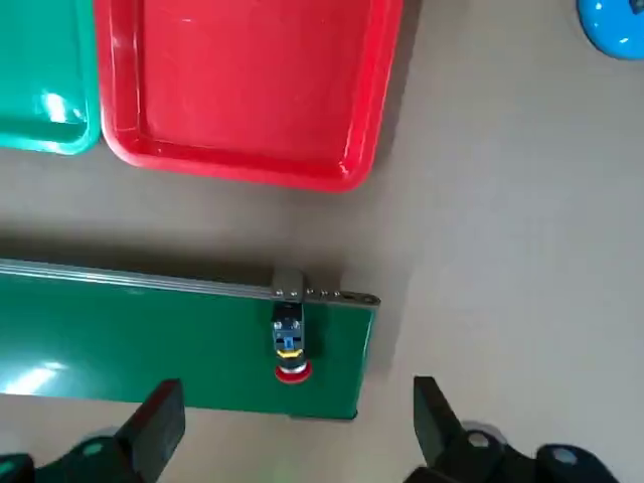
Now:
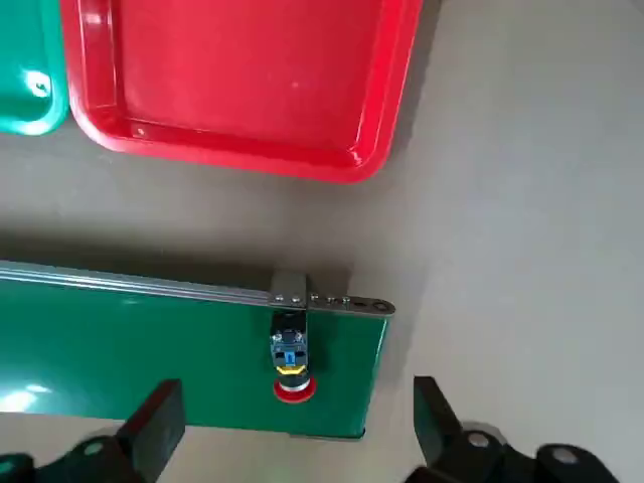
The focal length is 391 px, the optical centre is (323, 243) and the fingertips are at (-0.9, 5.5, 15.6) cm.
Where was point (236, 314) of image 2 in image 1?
[241, 305]
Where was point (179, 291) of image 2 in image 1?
[190, 287]
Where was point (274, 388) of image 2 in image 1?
[275, 370]
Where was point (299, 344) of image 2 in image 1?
[296, 330]
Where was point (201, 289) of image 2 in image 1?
[210, 285]
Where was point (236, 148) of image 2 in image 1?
[241, 163]
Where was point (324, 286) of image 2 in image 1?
[319, 282]
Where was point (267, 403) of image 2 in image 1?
[268, 385]
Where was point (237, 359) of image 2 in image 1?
[242, 346]
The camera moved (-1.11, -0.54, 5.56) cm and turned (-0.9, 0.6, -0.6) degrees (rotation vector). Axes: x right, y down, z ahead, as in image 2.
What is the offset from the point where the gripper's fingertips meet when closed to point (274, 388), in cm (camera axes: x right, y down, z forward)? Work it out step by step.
Match in image 1: (275, 370)
Lens distortion: small
Without the rotation = (275, 370) rotated by (0.9, -0.6, 0.6) degrees = (270, 363)
Disparity in y = 363 - 388 = -25 px
Pixels from centre = 363 - 243 = 120 px
Depth = (focal length * move down - pixels from centre * move ahead) / disparity = (391 * (-0.54) - 120 * 5.56) / (-25) = (-211.14 - 667.2) / (-25) = -878.34 / (-25) = 35.1 cm
Right of the camera: about -4.4 cm
Down from the camera: about 13.2 cm
From the fingertips = (right, down, depth) - fingertips = (-4.4, 13.2, 35.1) - (-0.9, 5.5, 15.6) = (-3.5, 7.7, 19.5) cm
Between the fingers? no
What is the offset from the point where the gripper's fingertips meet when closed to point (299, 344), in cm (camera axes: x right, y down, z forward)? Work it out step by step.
Match in image 1: (296, 330)
Lens distortion: small
Without the rotation = (296, 330) rotated by (0.9, -0.6, 0.6) degrees = (291, 323)
Disparity in y = 323 - 344 = -21 px
Pixels from centre = 323 - 243 = 80 px
Depth = (focal length * move down - pixels from centre * move ahead) / disparity = (391 * (-0.54) - 80 * 5.56) / (-21) = (-211.14 - 444.8) / (-21) = -655.94 / (-21) = 31.2 cm
Right of the camera = (x - centre x) * depth / focal length = (299 - 323) * 31.2 / 391 = -1.9 cm
Down from the camera = (y - centre y) * depth / focal length = (344 - 243) * 31.2 / 391 = 8.1 cm
From the fingertips = (right, down, depth) - fingertips = (-1.9, 8.1, 31.2) - (-0.9, 5.5, 15.6) = (-1.0, 2.6, 15.6) cm
Between the fingers? no
